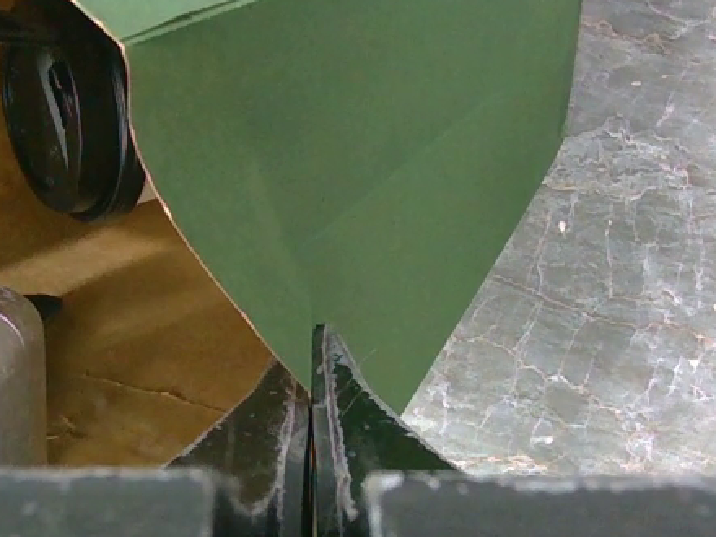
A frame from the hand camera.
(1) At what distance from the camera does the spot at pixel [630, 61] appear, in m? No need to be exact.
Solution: About 0.33 m
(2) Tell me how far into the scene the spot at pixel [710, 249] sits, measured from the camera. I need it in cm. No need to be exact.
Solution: About 31 cm
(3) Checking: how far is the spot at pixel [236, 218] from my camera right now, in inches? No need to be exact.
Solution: About 5 in
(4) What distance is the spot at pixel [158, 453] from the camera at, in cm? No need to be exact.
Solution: About 18 cm
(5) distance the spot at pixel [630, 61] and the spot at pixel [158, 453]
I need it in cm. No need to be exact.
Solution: About 28 cm
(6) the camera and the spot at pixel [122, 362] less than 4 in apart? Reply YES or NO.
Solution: NO
